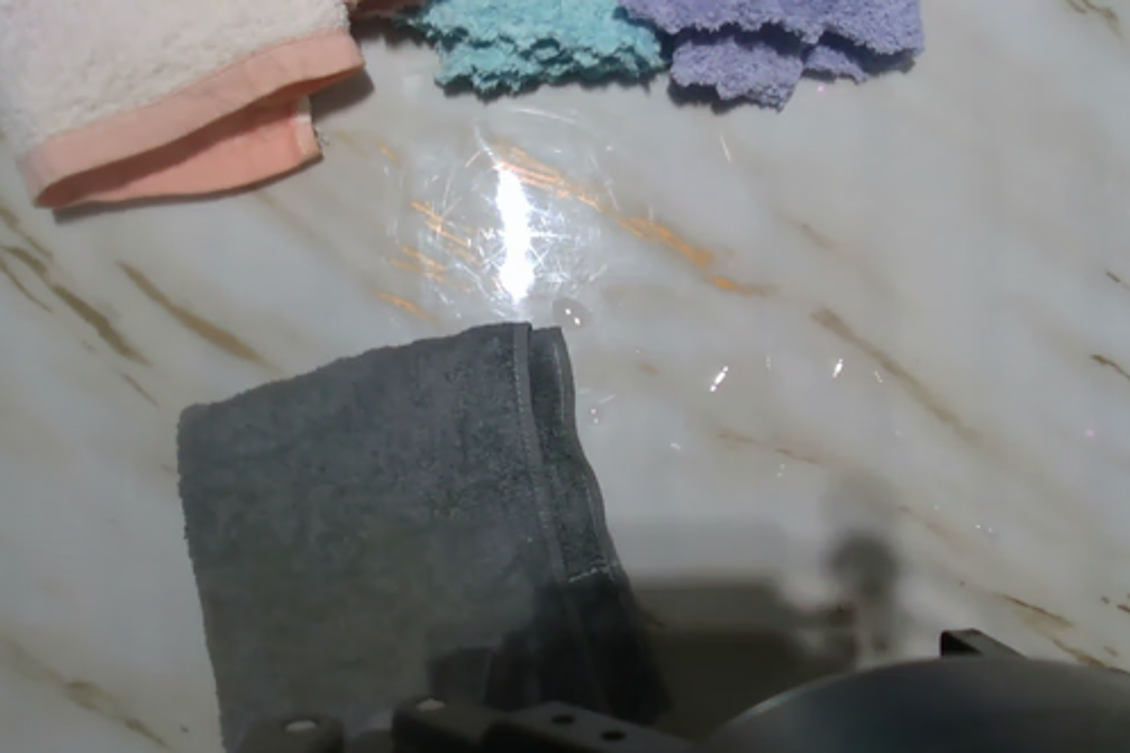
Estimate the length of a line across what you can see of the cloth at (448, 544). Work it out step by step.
Physical size: about 16.0 cm
Endpoints: (199, 590), (601, 517)
Size in pixels = sqrt((601 - 199)^2 + (590 - 517)^2) = 409 px
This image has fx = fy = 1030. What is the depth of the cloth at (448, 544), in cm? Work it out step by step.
Depth = focal length * physical size / size in pixels = 1030 * 16.0 / 409 = 40.3 cm
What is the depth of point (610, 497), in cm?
43.0
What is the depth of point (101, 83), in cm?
39.1
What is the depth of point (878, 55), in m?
0.424
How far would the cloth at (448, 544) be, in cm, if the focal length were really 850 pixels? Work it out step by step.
Depth = focal length * physical size / size in pixels = 850 * 16.0 / 409 = 33.3 cm
